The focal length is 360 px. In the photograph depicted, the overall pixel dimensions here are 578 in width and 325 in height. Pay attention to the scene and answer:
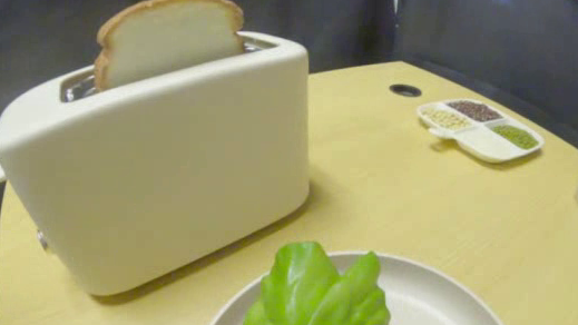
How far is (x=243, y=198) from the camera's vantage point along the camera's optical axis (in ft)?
0.903

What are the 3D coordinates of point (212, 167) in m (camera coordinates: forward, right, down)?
(0.244, -0.051, 0.002)

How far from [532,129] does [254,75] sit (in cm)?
44.1

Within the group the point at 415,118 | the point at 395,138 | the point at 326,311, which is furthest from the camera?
the point at 415,118

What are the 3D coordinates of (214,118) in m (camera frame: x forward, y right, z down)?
(0.224, -0.046, -0.033)

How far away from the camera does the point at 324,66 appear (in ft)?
2.990

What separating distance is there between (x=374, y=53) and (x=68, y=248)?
0.902 meters

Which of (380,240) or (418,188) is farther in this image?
(418,188)

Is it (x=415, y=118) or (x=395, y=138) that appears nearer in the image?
(x=395, y=138)

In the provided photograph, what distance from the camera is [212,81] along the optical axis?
0.692ft

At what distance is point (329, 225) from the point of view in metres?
0.321

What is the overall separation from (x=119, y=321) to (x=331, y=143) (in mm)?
322

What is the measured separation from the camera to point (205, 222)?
0.866ft

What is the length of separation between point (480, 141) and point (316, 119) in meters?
0.218

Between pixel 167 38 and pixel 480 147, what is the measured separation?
37.3 cm

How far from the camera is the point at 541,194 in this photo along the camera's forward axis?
356 millimetres

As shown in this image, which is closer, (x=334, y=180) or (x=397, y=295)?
(x=397, y=295)

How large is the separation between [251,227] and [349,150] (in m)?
0.184

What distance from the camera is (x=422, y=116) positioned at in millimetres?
478

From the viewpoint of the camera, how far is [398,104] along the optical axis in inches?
21.76

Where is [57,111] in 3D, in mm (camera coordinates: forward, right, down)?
(179, -131, -43)

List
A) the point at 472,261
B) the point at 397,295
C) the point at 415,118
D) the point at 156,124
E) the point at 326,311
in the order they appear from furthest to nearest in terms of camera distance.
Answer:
the point at 415,118 > the point at 472,261 > the point at 397,295 > the point at 156,124 > the point at 326,311

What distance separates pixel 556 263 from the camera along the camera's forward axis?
267 millimetres
